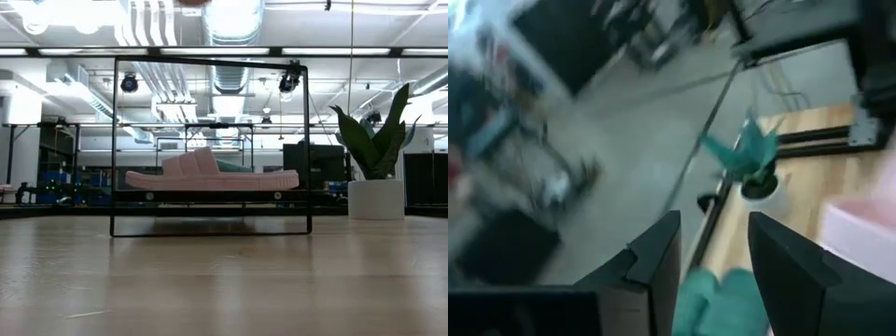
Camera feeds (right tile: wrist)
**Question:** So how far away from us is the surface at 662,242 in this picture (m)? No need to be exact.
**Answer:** 0.08 meters

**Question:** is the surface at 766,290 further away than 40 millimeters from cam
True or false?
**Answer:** true

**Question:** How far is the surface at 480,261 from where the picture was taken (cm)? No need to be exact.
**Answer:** 232 centimeters

